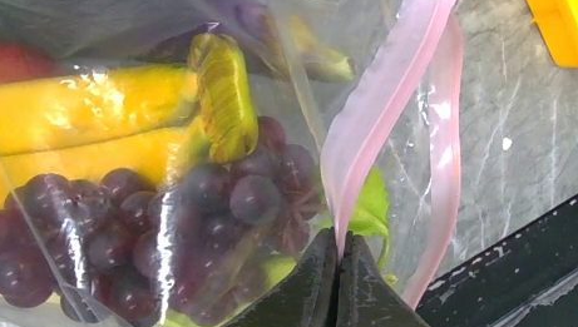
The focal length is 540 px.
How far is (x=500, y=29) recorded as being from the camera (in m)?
0.41

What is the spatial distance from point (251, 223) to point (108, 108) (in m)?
0.09

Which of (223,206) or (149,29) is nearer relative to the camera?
(223,206)

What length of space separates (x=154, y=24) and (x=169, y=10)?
1.6 cm

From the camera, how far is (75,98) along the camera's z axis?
0.27 metres

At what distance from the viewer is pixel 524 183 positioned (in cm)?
42.8

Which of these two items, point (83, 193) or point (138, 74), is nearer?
point (83, 193)

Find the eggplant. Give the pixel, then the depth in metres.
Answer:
(215, 6), 0.341 metres

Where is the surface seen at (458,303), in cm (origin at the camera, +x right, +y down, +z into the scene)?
(13.8, 11.5, 42.4)

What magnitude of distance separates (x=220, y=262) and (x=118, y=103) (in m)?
0.10

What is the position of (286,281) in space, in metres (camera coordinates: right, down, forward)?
(0.000, 0.023, 0.105)

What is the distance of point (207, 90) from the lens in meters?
0.26

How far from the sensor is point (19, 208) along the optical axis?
25.7 centimetres

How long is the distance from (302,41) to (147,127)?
0.13 m

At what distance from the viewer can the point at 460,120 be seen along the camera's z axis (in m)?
0.41

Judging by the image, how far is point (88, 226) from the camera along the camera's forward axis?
0.812ft

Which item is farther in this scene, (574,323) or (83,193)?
(574,323)

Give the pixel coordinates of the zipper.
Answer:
[390,88]

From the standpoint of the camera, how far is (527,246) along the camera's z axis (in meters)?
0.43
